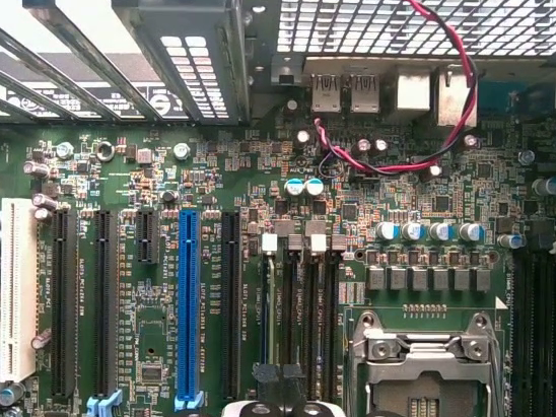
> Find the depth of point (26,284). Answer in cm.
18 cm.
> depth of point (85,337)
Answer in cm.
19 cm.
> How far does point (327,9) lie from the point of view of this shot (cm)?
13 cm.
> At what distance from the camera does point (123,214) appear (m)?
0.20 m.
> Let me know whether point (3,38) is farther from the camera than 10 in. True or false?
False.
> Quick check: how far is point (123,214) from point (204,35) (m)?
0.12 m.
